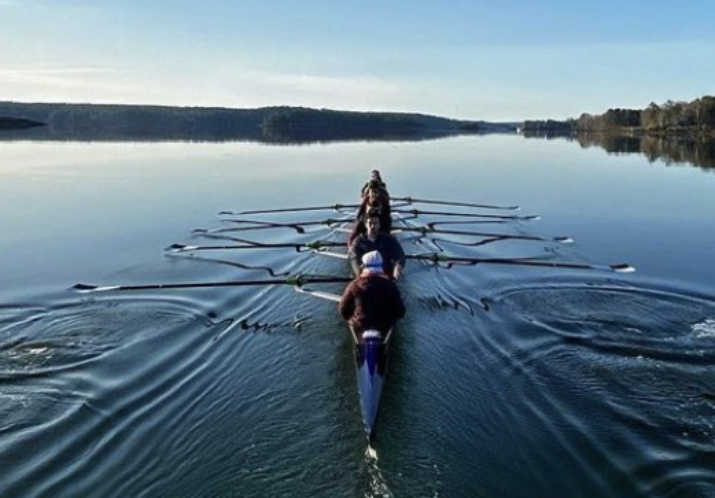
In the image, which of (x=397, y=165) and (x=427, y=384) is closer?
(x=427, y=384)

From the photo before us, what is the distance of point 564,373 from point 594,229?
1609 centimetres

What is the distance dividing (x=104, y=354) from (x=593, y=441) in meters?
8.18

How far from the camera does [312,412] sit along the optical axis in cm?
1023

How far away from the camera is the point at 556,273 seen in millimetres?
18808

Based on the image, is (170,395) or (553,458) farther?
(170,395)

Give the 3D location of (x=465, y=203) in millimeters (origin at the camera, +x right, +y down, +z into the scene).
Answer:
(5777, -2571, 35128)

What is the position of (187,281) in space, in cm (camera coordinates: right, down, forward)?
(-456, 78, 1791)

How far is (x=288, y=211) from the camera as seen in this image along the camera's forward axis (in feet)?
103

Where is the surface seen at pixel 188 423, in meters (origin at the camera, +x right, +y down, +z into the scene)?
(-2.40, 2.40, 9.81)

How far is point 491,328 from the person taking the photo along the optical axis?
14.2 meters

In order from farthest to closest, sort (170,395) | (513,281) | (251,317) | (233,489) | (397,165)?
(397,165) → (513,281) → (251,317) → (170,395) → (233,489)

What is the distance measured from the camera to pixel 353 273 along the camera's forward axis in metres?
18.8

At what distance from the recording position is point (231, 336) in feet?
44.5

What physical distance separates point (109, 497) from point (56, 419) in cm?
215

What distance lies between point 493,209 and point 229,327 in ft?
70.3

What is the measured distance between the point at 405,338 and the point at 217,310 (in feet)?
14.2

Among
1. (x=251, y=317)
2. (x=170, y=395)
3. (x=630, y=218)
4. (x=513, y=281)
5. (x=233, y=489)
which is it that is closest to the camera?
(x=233, y=489)

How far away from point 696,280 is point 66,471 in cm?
1586

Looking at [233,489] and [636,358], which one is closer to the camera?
[233,489]

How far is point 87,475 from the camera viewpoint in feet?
27.5

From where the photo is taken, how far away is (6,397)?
33.6 feet

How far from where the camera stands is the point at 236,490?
8.11 metres
